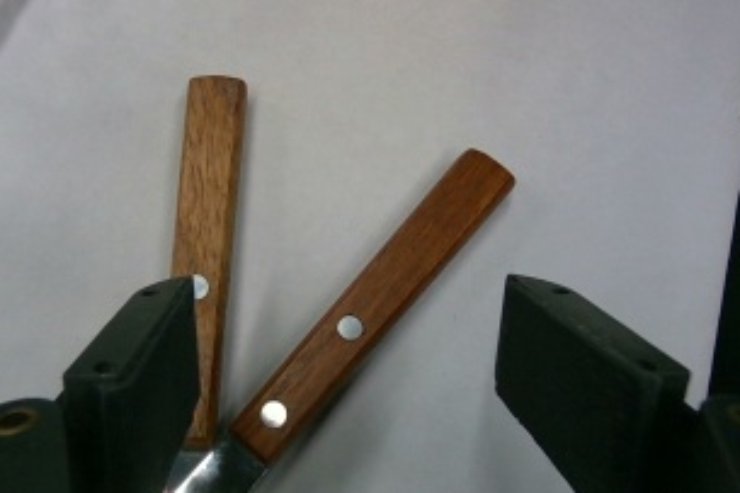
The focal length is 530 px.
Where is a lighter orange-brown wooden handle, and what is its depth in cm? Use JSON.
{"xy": [469, 190], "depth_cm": 13.7}
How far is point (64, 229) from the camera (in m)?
0.14
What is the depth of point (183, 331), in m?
0.09
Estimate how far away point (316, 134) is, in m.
0.15
